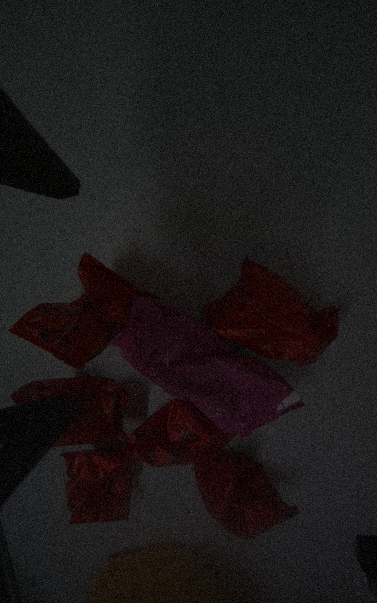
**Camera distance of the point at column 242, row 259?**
Maybe 15.1 cm.

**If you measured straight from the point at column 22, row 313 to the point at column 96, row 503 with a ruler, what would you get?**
Close to 19.3 cm.

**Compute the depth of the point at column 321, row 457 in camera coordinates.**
The depth is 19.2 cm.

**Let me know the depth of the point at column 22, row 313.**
Approximately 18.5 cm.

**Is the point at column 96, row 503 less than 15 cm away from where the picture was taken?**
Nope.

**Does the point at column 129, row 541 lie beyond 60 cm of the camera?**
Nope.

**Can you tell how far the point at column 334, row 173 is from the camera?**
13.1 cm from the camera.

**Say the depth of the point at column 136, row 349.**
14.0 cm, roughly.

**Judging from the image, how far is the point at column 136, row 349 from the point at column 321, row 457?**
Estimated: 19.0 cm.

